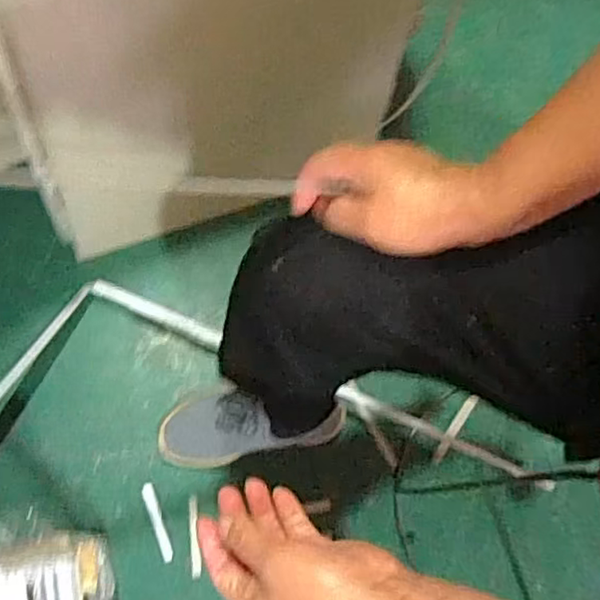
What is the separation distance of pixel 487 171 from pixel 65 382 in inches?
25.38

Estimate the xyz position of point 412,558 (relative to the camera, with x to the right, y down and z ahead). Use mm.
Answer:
(133, 334, 836)

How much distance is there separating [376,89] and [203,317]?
0.39 m

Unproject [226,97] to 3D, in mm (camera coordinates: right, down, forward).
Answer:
(-100, -257, 789)

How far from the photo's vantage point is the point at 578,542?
848 mm

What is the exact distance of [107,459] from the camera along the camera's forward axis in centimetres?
80.9

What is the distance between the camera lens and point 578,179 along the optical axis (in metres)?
0.38

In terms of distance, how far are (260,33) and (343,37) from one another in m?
0.11

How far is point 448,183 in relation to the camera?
0.38 metres

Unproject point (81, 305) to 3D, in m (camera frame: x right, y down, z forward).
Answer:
(-0.313, 0.008, 0.835)

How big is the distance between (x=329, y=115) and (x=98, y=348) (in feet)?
1.48

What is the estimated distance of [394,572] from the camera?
365mm

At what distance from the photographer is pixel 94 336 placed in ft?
2.76

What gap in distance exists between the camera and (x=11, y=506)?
2.434 ft

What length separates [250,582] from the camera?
15.13 inches

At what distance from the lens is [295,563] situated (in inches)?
13.91
